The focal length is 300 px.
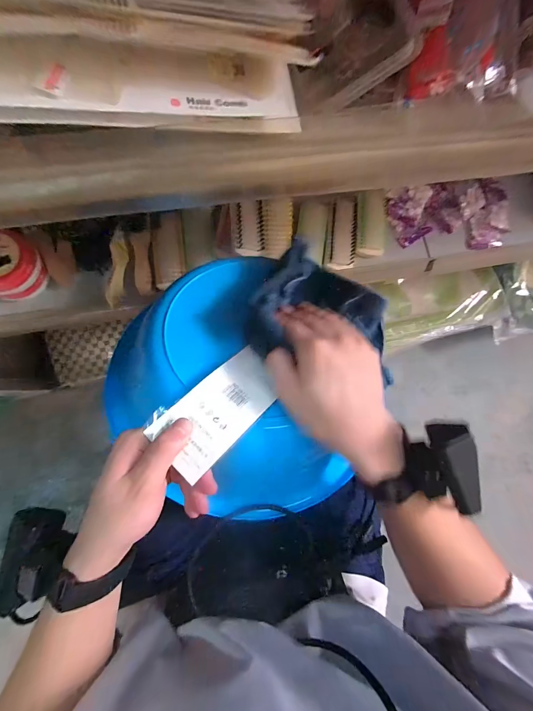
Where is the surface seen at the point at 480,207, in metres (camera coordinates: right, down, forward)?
(0.431, -0.297, 0.612)

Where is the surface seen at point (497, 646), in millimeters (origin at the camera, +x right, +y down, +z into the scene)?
(182, 229, 240)

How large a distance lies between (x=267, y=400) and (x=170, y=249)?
363mm

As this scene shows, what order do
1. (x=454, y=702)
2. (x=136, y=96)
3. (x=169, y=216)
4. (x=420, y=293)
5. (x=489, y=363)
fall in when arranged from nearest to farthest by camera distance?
(x=136, y=96), (x=454, y=702), (x=169, y=216), (x=420, y=293), (x=489, y=363)

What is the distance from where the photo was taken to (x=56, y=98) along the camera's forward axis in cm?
17.1

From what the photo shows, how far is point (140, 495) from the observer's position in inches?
8.91

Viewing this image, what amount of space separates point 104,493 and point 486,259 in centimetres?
106.0

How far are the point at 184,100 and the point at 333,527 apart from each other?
1.470 ft

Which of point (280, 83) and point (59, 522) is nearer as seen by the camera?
point (280, 83)

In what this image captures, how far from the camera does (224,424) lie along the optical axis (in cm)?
26.2

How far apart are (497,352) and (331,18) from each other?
3.698 ft

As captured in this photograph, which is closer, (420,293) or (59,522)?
(59,522)

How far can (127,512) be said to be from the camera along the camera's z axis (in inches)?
8.81

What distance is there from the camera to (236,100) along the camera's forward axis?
20.2 centimetres

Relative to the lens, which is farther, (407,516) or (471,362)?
(471,362)

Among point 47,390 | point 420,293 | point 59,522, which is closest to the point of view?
point 59,522

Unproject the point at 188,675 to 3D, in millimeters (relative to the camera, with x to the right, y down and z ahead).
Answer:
(-63, 260, 247)

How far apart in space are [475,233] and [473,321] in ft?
1.382

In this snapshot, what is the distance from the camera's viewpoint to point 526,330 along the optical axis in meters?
1.004

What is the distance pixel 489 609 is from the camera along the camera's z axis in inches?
10.18

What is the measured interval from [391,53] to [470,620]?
0.438m

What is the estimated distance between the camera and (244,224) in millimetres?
491

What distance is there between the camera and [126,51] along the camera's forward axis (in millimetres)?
175
